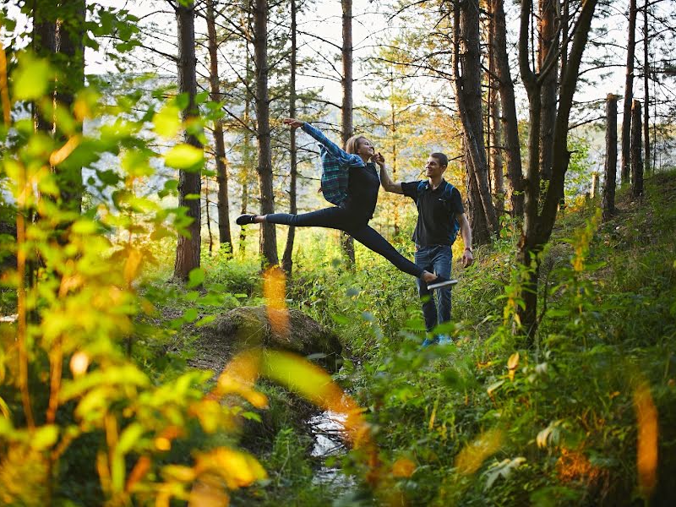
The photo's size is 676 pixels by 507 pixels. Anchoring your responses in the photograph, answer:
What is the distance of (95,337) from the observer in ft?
6.06

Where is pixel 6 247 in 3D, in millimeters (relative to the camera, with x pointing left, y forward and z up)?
(1354, 2267, 26)

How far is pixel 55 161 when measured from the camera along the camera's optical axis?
5.72 ft

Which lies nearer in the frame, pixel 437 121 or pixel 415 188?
pixel 415 188

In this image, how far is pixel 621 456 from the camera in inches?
105

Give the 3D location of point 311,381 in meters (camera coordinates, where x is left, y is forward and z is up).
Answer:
(0.26, 5.55, -1.27)

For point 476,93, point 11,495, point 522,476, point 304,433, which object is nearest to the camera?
point 11,495

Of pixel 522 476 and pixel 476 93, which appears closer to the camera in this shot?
pixel 522 476

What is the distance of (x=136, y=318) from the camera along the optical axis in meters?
4.91

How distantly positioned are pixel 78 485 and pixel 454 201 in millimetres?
4813

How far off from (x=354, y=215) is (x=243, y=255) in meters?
10.5

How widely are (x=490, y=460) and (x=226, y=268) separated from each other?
384 inches

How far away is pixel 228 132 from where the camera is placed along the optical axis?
19491 mm

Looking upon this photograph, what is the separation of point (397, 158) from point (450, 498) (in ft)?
83.8

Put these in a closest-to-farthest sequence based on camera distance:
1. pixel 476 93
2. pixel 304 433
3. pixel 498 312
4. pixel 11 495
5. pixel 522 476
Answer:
1. pixel 11 495
2. pixel 522 476
3. pixel 304 433
4. pixel 498 312
5. pixel 476 93

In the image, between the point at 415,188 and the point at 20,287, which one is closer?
the point at 20,287

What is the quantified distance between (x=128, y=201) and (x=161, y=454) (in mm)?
1226

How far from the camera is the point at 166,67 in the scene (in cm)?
1349

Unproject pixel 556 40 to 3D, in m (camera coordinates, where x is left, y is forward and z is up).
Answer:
(-1.53, 3.95, 1.49)

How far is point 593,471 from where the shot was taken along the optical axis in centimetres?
270

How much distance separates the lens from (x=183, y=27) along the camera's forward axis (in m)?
8.91

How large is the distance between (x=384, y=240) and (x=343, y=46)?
9.88m

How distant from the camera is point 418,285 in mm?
6394
